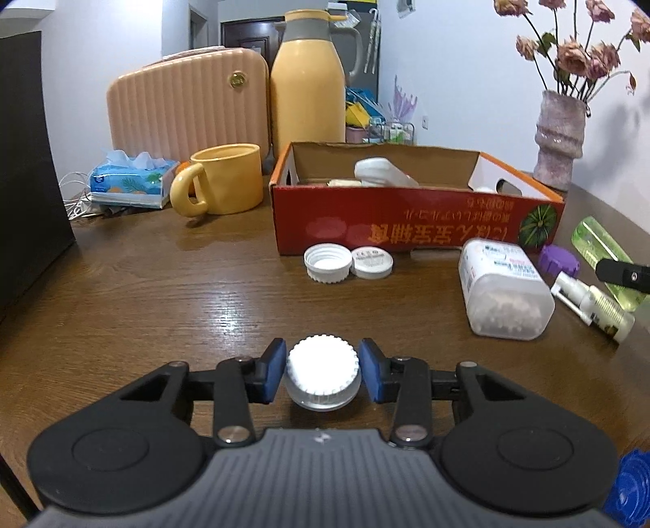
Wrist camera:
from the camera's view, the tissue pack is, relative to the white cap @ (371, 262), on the left.
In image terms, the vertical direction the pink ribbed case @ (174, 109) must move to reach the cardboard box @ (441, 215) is down.
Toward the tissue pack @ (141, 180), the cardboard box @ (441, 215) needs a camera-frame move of 379 mm left, 81 mm up and 106 mm forward.
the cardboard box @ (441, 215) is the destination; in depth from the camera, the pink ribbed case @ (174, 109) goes closer
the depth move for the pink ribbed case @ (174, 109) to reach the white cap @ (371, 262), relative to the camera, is closer
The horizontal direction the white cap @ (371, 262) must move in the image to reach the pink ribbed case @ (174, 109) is left.
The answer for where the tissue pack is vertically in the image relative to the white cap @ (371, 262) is up.
